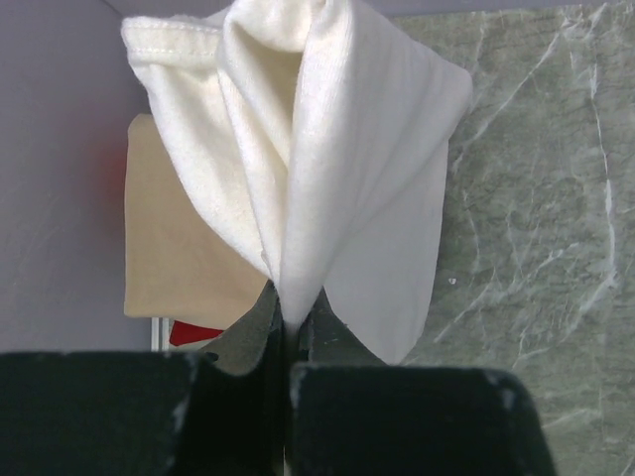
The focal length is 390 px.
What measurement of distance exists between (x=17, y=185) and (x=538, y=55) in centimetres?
48.9

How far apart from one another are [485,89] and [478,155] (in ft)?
0.214

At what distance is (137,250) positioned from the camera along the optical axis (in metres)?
0.358

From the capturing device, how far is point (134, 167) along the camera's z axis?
357mm

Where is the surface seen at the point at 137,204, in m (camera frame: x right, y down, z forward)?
(-0.166, -0.033, 0.359)

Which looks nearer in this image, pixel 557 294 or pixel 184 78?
pixel 184 78

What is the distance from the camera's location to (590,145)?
14.43 inches

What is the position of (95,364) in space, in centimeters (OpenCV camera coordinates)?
(-1.9, 1.1, 3.4)

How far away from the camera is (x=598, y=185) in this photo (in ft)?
1.203

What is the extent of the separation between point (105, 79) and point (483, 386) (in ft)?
1.591

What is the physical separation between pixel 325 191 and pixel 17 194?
0.340 m

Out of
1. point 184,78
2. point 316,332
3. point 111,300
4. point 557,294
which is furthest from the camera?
point 111,300

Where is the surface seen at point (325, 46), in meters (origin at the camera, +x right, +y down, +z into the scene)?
(0.002, -0.047, 0.094)

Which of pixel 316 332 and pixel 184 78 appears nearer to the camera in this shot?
pixel 316 332

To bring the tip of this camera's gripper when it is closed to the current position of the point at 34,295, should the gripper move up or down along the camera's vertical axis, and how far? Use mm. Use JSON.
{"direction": "down", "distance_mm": 31}

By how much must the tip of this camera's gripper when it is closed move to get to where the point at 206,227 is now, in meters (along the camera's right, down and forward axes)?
(-0.093, -0.029, 0.204)

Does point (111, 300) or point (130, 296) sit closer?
point (130, 296)

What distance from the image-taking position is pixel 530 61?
1.229ft

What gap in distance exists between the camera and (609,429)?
0.372 meters

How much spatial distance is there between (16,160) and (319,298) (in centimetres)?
33.5

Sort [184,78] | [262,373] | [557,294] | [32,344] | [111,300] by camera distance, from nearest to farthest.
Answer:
[262,373]
[184,78]
[32,344]
[557,294]
[111,300]

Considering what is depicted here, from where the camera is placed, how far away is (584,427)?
37.7 centimetres

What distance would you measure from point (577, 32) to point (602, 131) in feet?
0.319

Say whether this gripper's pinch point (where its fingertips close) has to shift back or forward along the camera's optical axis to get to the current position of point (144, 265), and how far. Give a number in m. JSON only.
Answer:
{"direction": "forward", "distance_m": 0.207}

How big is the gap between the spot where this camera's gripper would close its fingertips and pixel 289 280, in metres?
0.041

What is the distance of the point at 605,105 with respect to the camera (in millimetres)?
363

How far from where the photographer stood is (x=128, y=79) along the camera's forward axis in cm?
44.4
